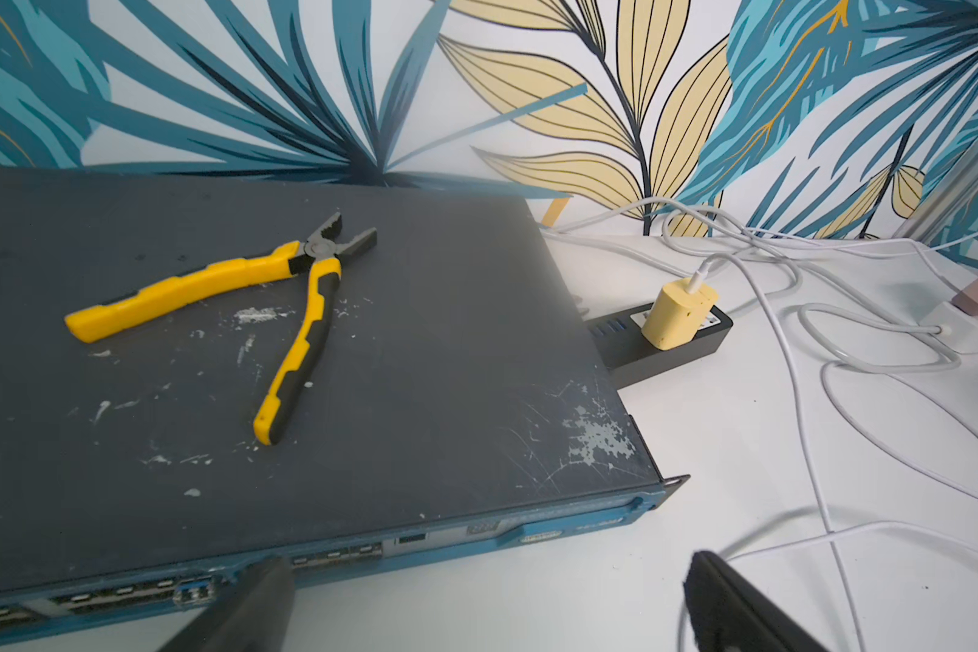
**What's the distance between the gripper's fingertips and the network switch seen at x=346, y=353?
a) 10.5in
b) 6.9in
c) 4.5in**
b)

